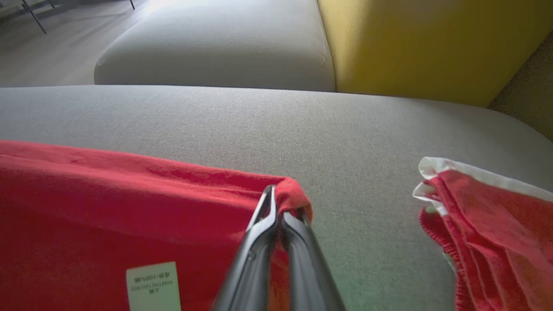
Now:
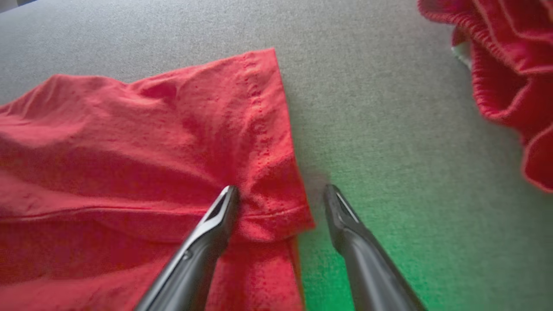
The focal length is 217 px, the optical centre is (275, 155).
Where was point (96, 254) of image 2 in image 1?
out of view
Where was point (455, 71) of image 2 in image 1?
[443, 277]
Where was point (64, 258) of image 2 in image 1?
out of view
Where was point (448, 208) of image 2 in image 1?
out of view
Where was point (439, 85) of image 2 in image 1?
[429, 288]
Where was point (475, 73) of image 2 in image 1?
[455, 296]
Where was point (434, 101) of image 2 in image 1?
[425, 304]
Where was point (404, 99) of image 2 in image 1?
[402, 296]
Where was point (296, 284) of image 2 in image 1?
out of view
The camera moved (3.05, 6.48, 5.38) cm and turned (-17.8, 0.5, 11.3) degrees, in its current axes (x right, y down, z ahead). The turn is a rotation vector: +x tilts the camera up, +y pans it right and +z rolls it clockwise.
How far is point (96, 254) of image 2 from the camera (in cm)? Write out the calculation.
Same point in image 1: out of view, so can't triangulate
Depth by eye ≈ 10.9 cm
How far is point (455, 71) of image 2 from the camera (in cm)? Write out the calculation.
Same point in image 1: (443, 277)
Lens distortion: small
Without the rotation = (443, 277) rotated by (17.8, -0.5, -11.3) degrees = (437, 169)
Shift in y = 169 - 71 = 98 px
Pixels from centre = 169 - 155 = 14 px
Depth = (focal length · move down - pixels from centre · move ahead) / shift = (217 · 6.48 - 14 · 5.38) / 98 = (1406.16 - 75.32) / 98 = 1330.84 / 98 = 13.6 cm
